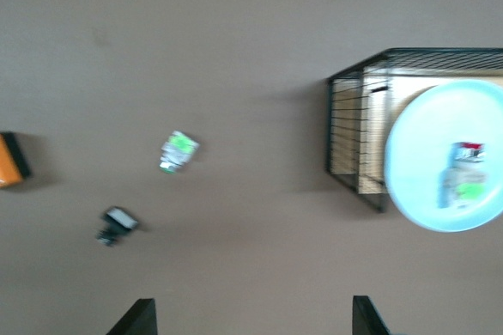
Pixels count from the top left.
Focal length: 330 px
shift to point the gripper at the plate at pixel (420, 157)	Right: 0.19 metres and up: 0.07 metres
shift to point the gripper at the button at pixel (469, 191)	Right: 0.25 metres and up: 0.02 metres
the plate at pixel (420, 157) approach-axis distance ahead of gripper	0.25 metres
